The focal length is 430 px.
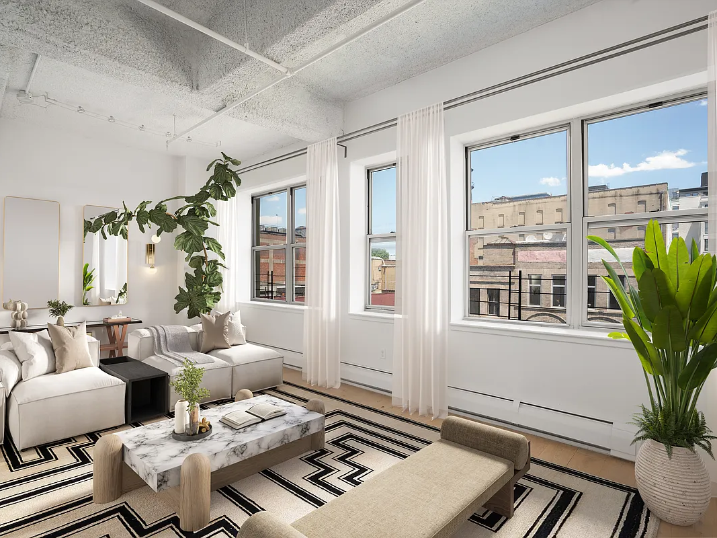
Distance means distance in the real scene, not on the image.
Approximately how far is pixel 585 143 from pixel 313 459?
3.16 m

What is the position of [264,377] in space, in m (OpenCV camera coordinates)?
(-1.01, 1.16, 4.57)

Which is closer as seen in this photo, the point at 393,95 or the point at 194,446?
the point at 194,446

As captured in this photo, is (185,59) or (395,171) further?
(395,171)

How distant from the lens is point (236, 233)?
21.5 feet

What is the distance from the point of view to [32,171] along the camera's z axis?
530 cm

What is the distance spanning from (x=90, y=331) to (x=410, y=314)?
4379mm

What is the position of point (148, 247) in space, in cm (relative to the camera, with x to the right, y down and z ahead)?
(-310, -32, 624)

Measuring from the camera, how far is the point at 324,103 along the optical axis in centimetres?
465

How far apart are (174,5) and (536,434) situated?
4.24 meters

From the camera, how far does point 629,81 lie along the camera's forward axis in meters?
2.94

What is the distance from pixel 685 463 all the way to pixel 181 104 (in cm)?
514

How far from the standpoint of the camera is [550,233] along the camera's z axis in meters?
3.59

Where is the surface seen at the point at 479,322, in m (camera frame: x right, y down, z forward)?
(1.11, 0.49, 3.94)

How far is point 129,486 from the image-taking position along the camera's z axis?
2412 millimetres

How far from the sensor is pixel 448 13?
10.3 feet

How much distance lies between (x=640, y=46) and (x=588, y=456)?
2.79 m

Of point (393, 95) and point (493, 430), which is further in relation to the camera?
point (393, 95)

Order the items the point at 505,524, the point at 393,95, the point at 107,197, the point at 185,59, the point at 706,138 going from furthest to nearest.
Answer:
the point at 107,197 → the point at 393,95 → the point at 185,59 → the point at 706,138 → the point at 505,524

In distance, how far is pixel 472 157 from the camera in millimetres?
4156

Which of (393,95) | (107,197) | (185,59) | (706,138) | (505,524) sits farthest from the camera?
(107,197)

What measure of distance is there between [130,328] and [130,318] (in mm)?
421

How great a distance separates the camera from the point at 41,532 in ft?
6.79
